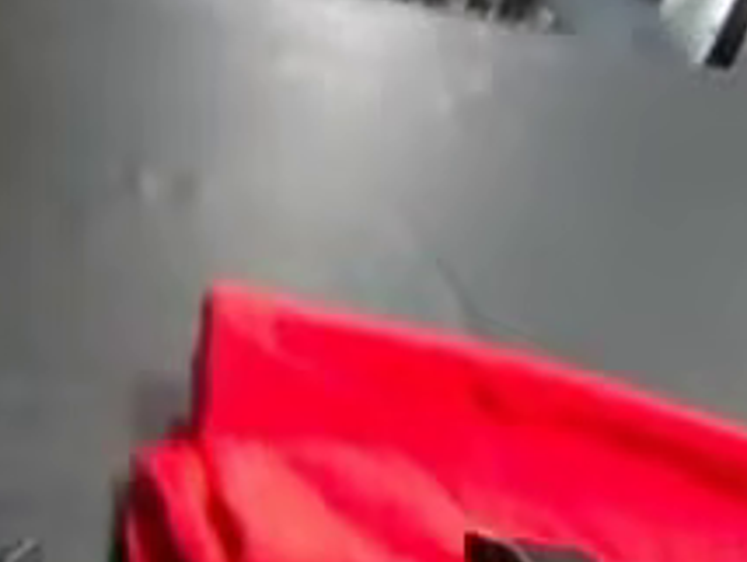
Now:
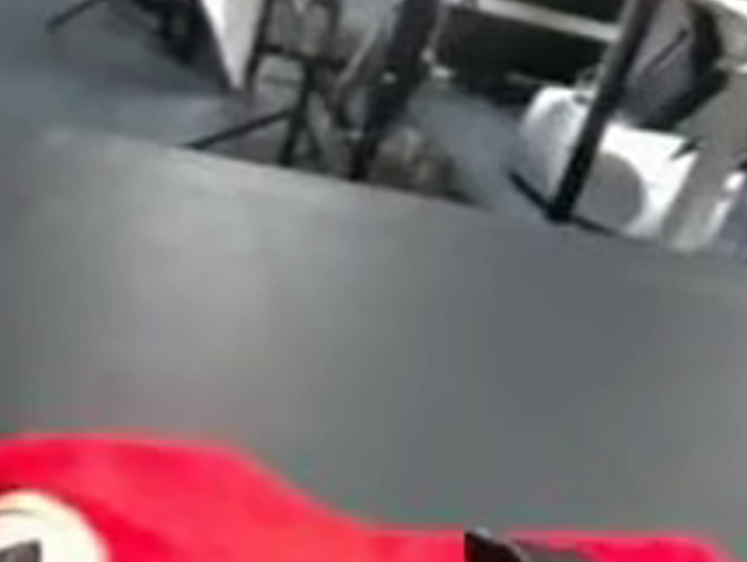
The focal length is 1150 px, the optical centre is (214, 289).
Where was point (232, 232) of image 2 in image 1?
[479, 86]
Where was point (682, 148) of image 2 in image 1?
out of view
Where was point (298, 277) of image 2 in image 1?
[555, 131]
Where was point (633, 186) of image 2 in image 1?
out of view
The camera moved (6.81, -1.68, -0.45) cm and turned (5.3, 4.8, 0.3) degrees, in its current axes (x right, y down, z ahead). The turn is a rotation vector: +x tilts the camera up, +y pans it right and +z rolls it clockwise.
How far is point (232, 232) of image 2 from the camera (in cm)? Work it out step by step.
Same point in image 1: (479, 86)
Lens distortion: small
Corrected for the turn = (479, 86) rotated by (-5.3, -4.8, -0.3) degrees = (376, 195)
Shift in x = 376 − 232 = 144 px
Pixels from centre = 376 − 214 = 162 px
Depth = (focal length × move right − pixels from centre × move ahead) ÷ shift = (1150 × 6.81 − 162 × (-0.45)) ÷ 144 = (7831.5 − (-72.9)) ÷ 144 = 7904.4 ÷ 144 = 54.9 cm
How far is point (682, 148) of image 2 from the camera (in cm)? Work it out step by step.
Same point in image 1: out of view, so can't triangulate
Depth ≈ 287.3 cm
